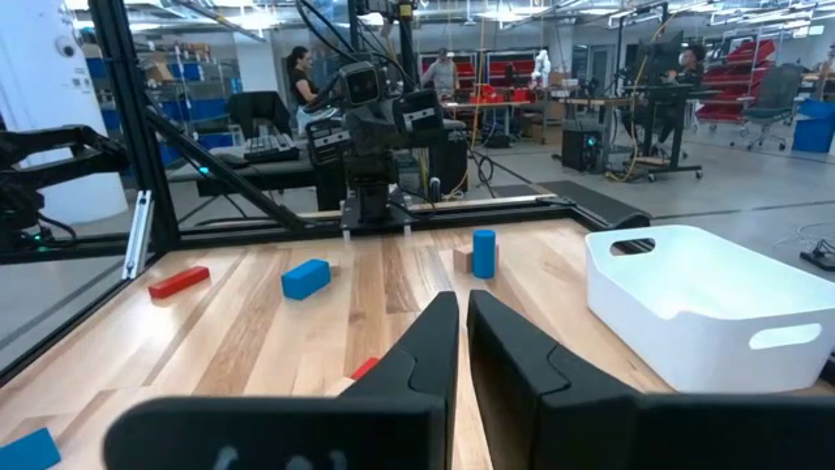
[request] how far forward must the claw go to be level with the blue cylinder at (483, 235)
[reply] Roughly 42.2 cm
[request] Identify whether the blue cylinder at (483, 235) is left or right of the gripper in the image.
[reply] Right
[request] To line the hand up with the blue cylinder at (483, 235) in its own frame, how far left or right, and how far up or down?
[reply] 6.6 cm right, 13.7 cm down
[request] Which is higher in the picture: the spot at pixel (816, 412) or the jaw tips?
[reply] The jaw tips
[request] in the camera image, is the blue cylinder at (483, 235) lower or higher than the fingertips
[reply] Higher
